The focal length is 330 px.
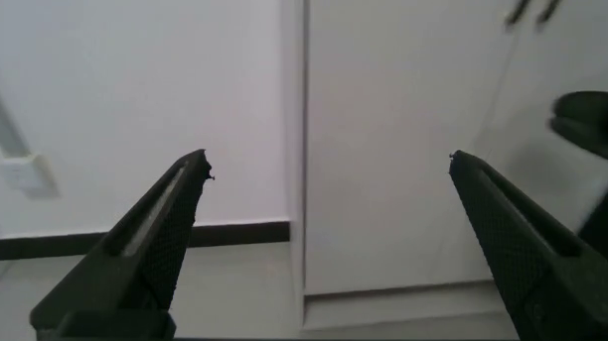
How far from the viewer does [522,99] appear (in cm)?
37.9

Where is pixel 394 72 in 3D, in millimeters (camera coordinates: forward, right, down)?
(346, 97, -105)

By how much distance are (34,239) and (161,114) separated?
0.41 meters

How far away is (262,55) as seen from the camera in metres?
0.54

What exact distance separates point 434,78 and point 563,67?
0.15 metres

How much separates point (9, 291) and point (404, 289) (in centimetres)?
78.7

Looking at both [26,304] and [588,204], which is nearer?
[588,204]

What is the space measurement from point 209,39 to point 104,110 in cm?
22.3

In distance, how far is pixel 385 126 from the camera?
378mm

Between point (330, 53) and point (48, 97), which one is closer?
point (330, 53)

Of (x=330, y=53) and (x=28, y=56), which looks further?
(x=28, y=56)

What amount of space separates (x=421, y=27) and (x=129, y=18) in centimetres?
43.4

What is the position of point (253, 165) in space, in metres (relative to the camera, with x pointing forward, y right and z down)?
(0.649, -0.101, -0.012)

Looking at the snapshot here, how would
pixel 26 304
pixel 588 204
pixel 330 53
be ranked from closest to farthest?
pixel 330 53
pixel 588 204
pixel 26 304

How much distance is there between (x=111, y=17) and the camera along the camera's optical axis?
49.3cm

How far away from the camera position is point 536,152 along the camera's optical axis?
42.1 cm

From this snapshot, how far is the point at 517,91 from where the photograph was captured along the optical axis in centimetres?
37.3

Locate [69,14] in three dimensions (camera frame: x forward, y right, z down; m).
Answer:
(0.483, -0.354, -0.235)

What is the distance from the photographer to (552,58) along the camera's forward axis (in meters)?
0.35

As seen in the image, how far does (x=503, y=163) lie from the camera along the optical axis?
0.42 m

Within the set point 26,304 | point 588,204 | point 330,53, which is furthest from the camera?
point 26,304

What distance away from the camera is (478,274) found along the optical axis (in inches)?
22.10

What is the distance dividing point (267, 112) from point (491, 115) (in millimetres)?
359
